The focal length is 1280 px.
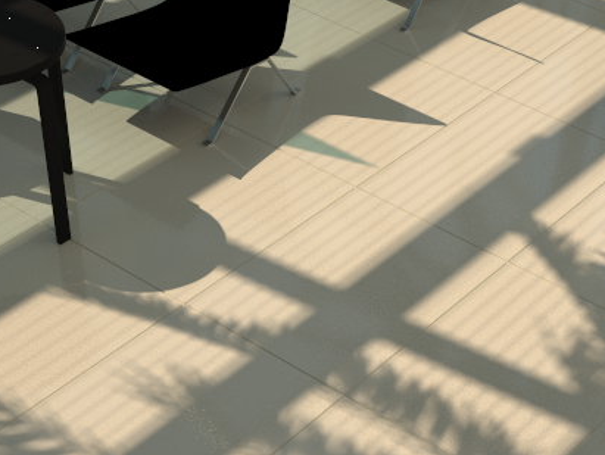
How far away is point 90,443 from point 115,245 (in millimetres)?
1196

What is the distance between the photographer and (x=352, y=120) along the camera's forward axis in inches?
255

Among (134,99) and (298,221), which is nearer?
(298,221)

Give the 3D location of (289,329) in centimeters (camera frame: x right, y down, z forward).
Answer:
(-5, 39, 518)

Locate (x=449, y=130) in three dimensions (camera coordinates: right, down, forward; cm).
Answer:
(71, -45, 644)

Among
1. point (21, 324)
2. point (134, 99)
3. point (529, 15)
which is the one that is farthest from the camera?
point (529, 15)

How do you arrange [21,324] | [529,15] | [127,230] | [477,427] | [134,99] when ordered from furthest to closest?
[529,15], [134,99], [127,230], [21,324], [477,427]

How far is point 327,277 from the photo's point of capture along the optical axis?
5.46 meters

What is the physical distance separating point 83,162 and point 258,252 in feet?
3.34

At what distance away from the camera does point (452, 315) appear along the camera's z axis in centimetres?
528

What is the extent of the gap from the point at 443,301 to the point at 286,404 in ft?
3.00

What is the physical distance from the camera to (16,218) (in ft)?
18.8

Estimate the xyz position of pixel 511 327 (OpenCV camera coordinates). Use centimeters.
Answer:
(84, 39, 523)

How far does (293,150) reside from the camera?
6237 mm

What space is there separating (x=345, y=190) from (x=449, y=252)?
62 cm

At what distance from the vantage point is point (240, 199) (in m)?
5.90

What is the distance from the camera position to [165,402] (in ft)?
15.7

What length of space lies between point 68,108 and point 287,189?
1.20 meters

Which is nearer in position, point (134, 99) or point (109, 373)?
point (109, 373)

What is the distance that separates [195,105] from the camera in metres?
6.53

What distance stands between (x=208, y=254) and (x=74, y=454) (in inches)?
50.5

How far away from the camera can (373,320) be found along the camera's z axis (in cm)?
524
